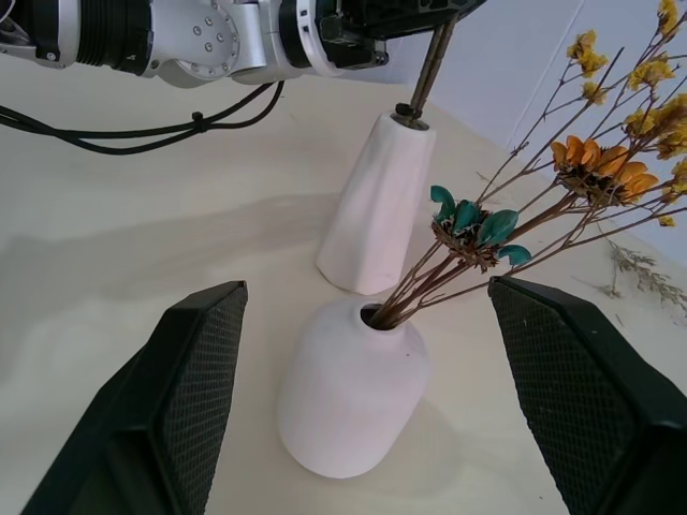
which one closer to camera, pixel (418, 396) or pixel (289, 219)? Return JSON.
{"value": "pixel (418, 396)"}
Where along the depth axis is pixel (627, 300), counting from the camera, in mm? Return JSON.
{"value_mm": 471}
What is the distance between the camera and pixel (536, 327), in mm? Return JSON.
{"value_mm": 82}
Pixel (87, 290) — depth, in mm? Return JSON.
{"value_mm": 294}
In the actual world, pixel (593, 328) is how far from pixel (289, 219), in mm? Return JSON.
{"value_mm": 364}
